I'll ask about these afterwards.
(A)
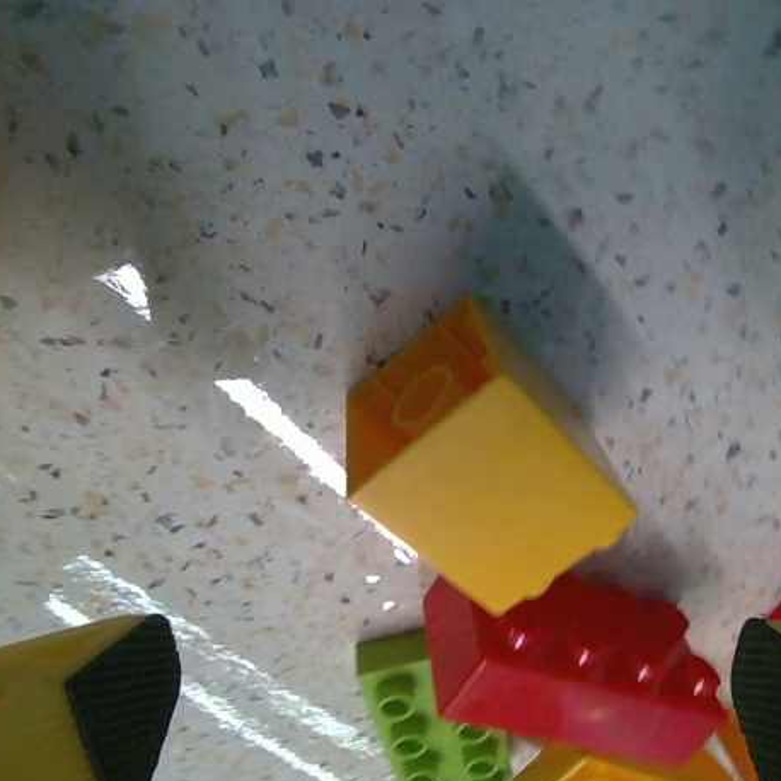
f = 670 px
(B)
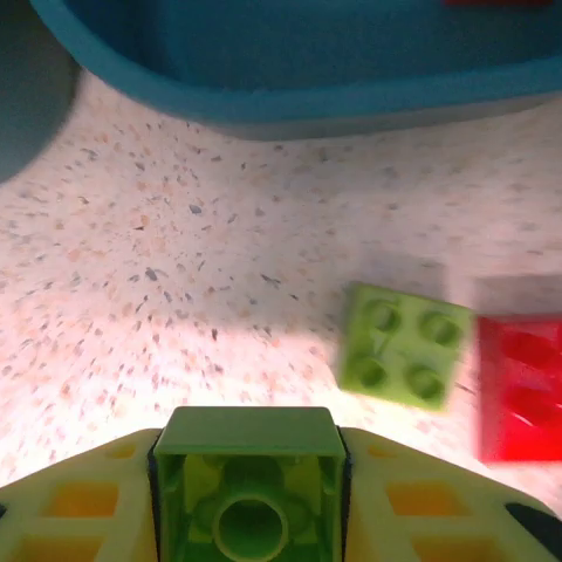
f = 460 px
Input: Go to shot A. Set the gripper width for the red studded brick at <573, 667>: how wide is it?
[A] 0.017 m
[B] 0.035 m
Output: B
